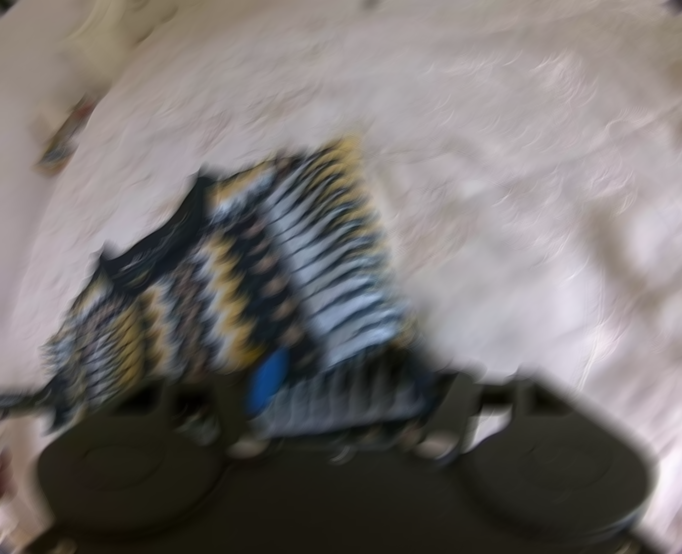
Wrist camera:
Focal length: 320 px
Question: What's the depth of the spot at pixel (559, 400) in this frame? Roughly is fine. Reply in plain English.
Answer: 69 mm or so.

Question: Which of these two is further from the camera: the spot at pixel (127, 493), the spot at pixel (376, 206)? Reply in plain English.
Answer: The spot at pixel (376, 206) sits farther back.

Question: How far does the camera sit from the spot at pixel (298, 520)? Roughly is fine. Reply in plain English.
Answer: Close to 38 mm.

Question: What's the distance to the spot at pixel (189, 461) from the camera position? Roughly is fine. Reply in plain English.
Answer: It's roughly 48 mm from the lens.

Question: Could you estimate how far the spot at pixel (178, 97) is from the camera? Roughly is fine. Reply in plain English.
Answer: The spot at pixel (178, 97) sits about 388 mm away.

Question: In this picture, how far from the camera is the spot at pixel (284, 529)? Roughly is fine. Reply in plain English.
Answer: 36 mm from the camera.

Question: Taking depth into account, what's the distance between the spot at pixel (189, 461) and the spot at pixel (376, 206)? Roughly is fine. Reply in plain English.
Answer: Somewhere around 167 mm.

